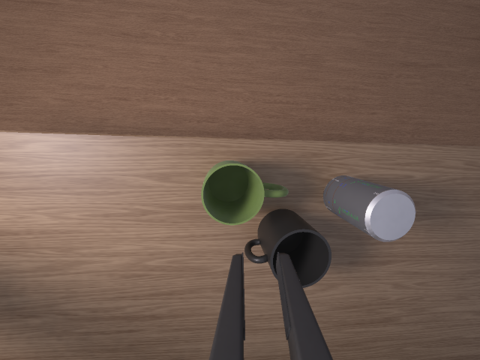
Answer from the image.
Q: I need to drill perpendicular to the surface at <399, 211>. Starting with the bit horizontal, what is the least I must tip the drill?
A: Roughly 90 degrees
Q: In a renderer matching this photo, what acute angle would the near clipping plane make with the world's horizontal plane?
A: Roughly 11 degrees
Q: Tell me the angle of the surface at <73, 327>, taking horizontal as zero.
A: Roughly 0 degrees
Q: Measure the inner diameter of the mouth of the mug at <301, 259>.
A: Roughly 3 inches
